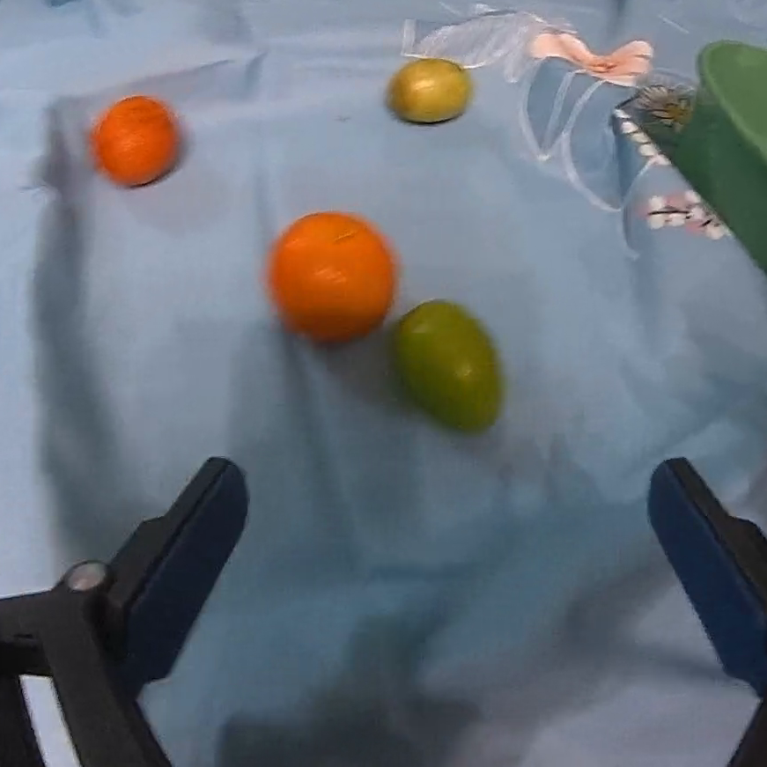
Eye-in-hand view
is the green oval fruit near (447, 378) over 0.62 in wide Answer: yes
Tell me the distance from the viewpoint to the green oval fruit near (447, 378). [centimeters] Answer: around 16.7 cm
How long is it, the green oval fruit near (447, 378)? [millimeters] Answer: around 46 mm
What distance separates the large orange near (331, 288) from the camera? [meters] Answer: around 0.169 m
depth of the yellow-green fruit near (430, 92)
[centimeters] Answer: around 25.9 cm
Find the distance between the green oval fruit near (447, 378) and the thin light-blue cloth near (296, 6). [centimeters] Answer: around 29.2 cm
